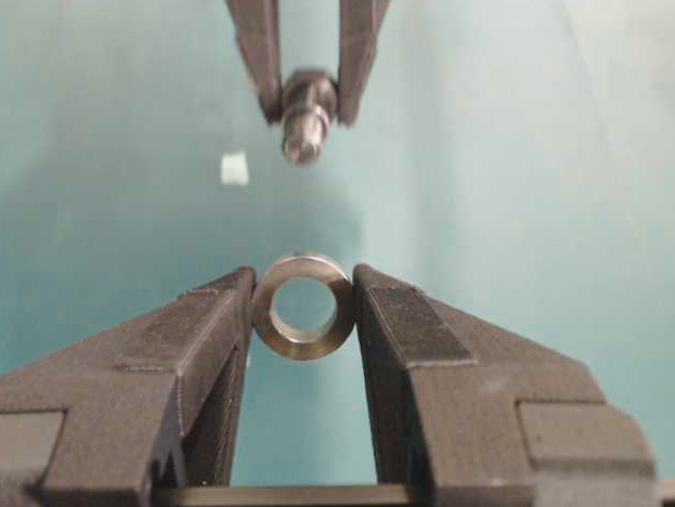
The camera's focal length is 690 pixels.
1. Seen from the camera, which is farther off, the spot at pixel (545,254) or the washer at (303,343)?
spot at pixel (545,254)
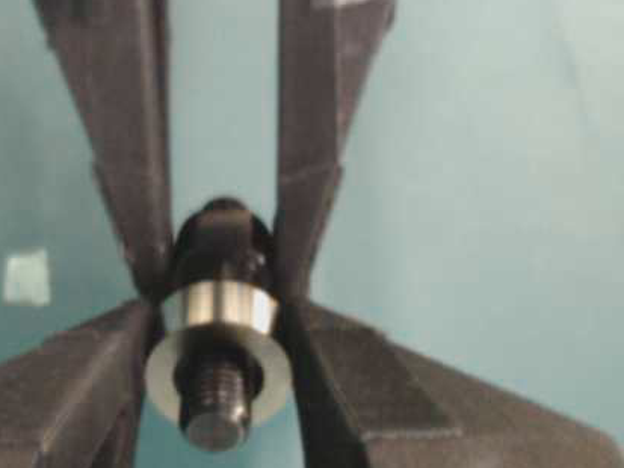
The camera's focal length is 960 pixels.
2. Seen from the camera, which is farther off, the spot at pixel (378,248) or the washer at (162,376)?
spot at pixel (378,248)
